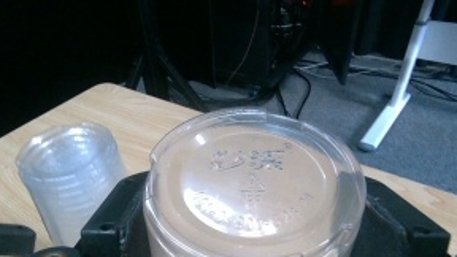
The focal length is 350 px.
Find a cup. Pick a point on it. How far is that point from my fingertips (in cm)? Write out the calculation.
Where the fingertips would meet: at (239, 202), depth ≈ 11.2 cm
Cup: at (69, 161), depth ≈ 17.4 cm
Ahead = object depth − fingertip depth = 17.4 − 11.2 = 6.2 cm
Right of the fingertips ≈ -8.1 cm
Down from the fingertips ≈ -1.7 cm
Straight-line distance = √(ahead² + right² + down²) = √(6.2² + (-8.1)² + (-1.7)²) = 10.3 cm
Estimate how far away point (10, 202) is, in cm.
42.0
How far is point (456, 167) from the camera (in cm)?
128.6
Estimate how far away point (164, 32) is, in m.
1.556
